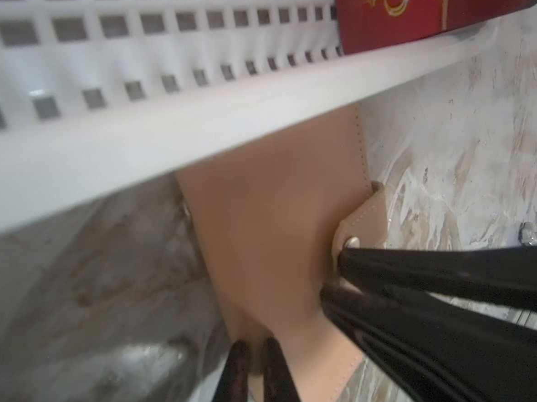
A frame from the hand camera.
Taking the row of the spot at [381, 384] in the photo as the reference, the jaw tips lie above it.
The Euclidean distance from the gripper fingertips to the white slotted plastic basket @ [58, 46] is 94 millimeters.
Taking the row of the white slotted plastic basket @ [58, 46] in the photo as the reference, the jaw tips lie below it.
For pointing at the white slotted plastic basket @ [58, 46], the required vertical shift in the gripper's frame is up.
